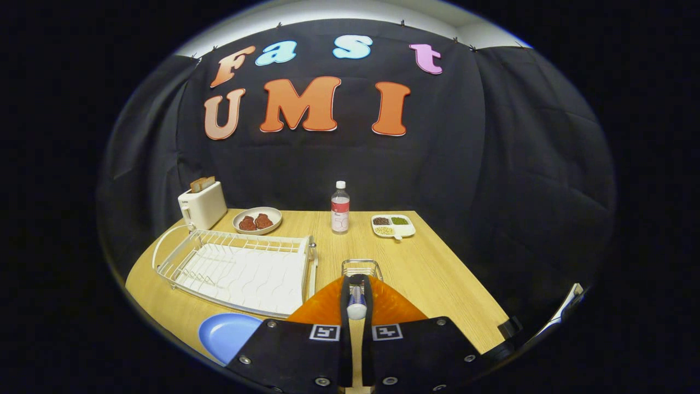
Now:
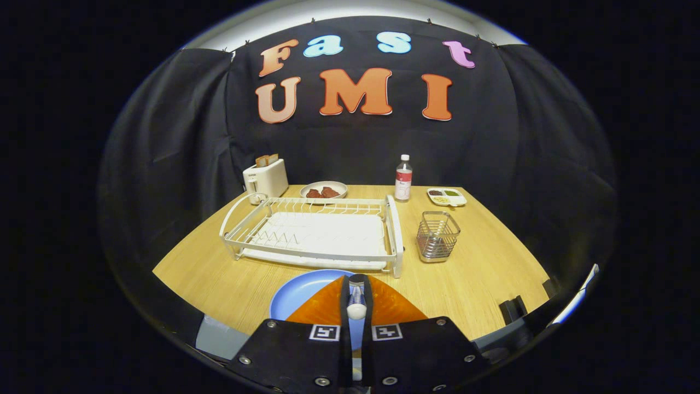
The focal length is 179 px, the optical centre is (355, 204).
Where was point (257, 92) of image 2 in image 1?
[206, 105]
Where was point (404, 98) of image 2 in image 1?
[352, 111]
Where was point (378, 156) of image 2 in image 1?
[321, 178]
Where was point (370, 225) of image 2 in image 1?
[292, 265]
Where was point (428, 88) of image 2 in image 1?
[381, 99]
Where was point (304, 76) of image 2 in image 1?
[250, 87]
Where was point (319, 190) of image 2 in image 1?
[254, 218]
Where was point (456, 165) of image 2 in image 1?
[409, 186]
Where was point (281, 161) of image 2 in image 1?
[217, 184]
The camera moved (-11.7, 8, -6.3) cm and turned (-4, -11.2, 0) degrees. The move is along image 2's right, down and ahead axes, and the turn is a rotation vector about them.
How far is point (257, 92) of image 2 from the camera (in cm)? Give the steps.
Same point in image 1: (206, 105)
Lens distortion: too large to triangulate
Depth by eye ≈ 68.6 cm
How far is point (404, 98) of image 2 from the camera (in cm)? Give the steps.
Same point in image 1: (352, 111)
Lens distortion: too large to triangulate
Depth by eye ≈ 67.6 cm
